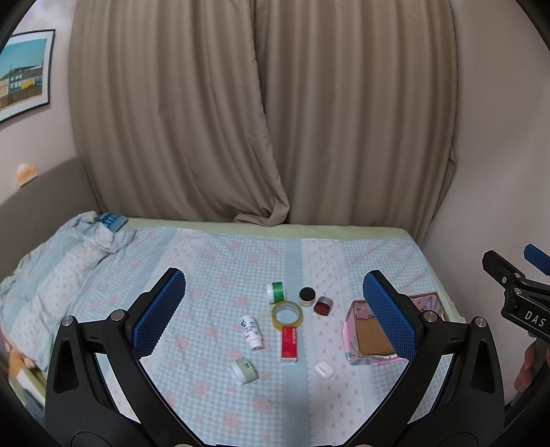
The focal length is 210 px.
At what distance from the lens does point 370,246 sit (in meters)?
0.908

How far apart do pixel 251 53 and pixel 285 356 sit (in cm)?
107.8

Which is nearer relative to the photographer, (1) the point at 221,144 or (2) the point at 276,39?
(2) the point at 276,39

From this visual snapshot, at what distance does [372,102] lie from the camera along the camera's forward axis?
0.790 m

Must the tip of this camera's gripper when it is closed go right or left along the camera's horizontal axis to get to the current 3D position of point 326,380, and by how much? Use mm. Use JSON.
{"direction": "right", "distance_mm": 136}

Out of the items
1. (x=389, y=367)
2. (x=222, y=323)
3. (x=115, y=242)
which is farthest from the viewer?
(x=115, y=242)

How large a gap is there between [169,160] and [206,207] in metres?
0.305

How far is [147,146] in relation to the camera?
89.4cm

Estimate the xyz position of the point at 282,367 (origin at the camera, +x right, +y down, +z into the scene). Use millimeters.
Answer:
(20, 419, 461)

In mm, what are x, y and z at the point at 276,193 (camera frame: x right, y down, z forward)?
(9, -83, 927)

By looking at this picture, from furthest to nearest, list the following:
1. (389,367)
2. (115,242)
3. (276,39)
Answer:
(115,242) > (276,39) > (389,367)

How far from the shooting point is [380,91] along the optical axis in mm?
753

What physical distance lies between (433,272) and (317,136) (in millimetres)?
837

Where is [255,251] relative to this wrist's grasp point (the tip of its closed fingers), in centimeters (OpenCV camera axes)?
(-8.2, 12.9, 75.0)

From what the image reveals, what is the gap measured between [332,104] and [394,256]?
2.413 ft

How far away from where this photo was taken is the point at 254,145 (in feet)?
2.848

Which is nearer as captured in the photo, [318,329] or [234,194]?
[318,329]

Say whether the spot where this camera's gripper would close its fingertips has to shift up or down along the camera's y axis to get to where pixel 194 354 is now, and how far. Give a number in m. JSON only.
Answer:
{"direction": "down", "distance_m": 0.369}

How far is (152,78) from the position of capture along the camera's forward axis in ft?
2.423

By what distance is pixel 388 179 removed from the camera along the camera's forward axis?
944 mm

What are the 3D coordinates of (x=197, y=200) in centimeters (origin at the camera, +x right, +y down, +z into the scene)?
(-39.7, -5.8, 103.2)

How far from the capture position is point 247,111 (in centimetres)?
82.4

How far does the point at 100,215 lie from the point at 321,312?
4.440ft

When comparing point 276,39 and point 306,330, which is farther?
point 276,39

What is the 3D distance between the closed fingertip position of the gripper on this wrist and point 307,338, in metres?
0.542

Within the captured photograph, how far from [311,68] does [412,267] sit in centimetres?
96.1

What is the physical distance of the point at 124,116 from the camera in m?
0.845
